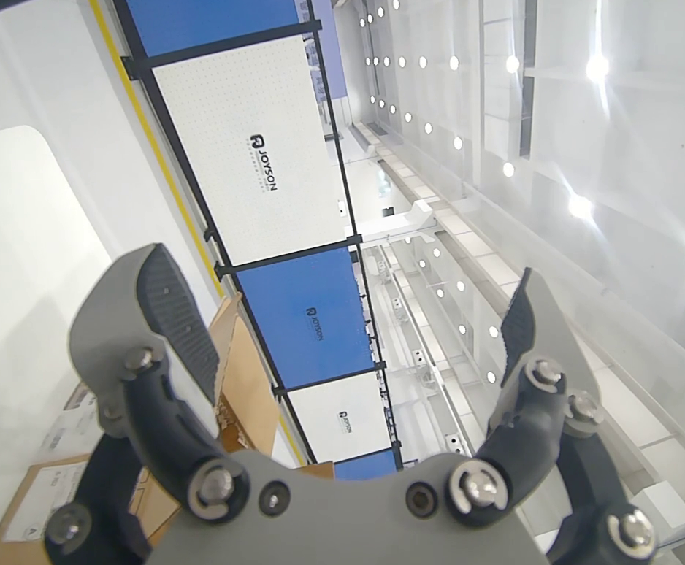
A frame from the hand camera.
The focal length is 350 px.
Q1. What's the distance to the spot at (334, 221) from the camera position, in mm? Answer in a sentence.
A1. The estimated depth of the spot at (334, 221) from the camera is 2866mm.

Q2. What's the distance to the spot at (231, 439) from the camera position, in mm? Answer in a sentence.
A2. The estimated depth of the spot at (231, 439) from the camera is 582mm.

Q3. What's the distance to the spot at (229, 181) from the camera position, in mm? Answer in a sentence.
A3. The estimated depth of the spot at (229, 181) from the camera is 2599mm.

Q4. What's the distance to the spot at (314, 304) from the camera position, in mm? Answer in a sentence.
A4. The estimated depth of the spot at (314, 304) from the camera is 3285mm.

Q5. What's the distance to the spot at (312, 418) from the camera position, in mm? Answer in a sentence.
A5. The estimated depth of the spot at (312, 418) from the camera is 4135mm.

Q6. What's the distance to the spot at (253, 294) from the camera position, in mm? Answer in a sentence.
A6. The estimated depth of the spot at (253, 294) from the camera is 3142mm.

